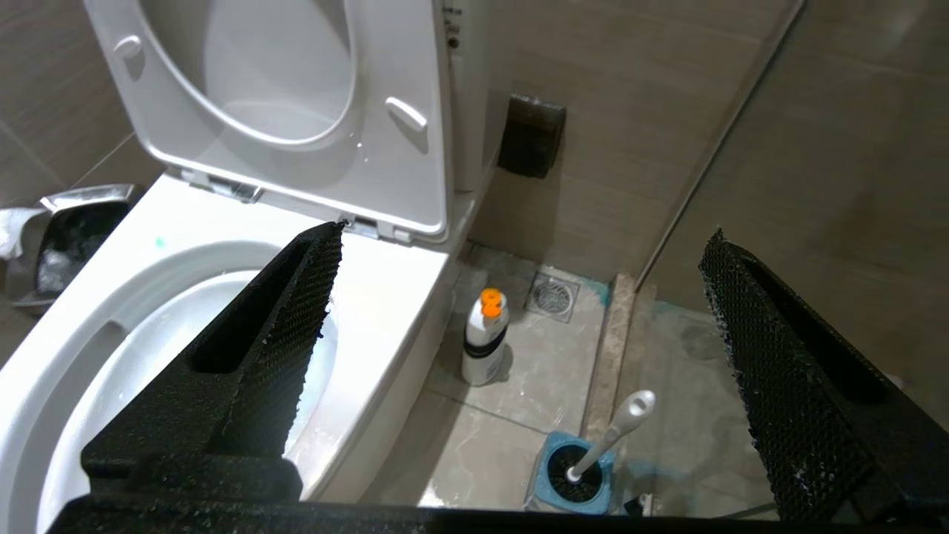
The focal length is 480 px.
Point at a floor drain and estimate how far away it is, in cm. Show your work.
Position in the image: (551, 295)
Edge pixels: (530, 291), (573, 303)
Size in pixels = sqrt((573 - 530)^2 + (303 - 291)^2) = 45 px
True size: about 9.6 cm
Distance = focal length * true size / size in pixels = 480 * 9.6 / 45 = 102.4 cm
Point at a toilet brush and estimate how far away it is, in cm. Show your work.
Position in the image: (571, 480)
Edge pixels: (551, 433), (613, 461)
Size in pixels = sqrt((613 - 551)^2 + (461 - 433)^2) = 68 px
True size: about 9.4 cm
Distance = focal length * true size / size in pixels = 480 * 9.4 / 68 = 66.4 cm
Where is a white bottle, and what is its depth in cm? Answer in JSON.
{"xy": [485, 331], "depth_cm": 73.4}
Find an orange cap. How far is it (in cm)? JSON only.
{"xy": [492, 297], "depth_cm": 72.3}
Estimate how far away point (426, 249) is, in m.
0.579
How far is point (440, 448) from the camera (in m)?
0.842
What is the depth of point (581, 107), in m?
0.726
